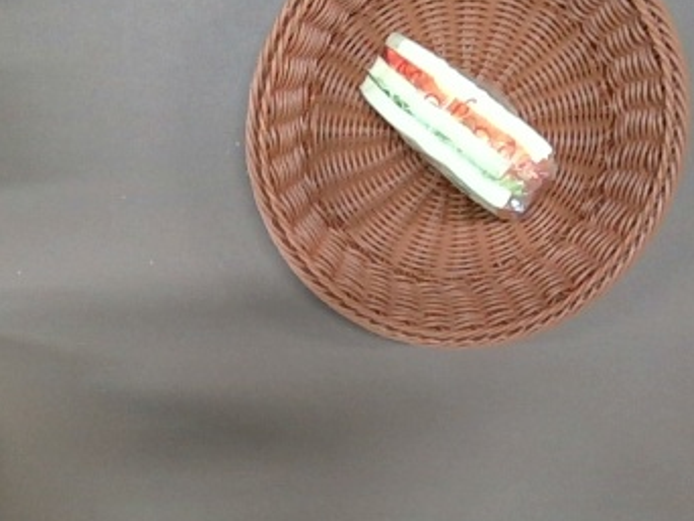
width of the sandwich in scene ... 5.3 centimetres
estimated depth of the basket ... 56.4 centimetres
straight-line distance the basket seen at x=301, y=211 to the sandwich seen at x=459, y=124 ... 13.4 centimetres
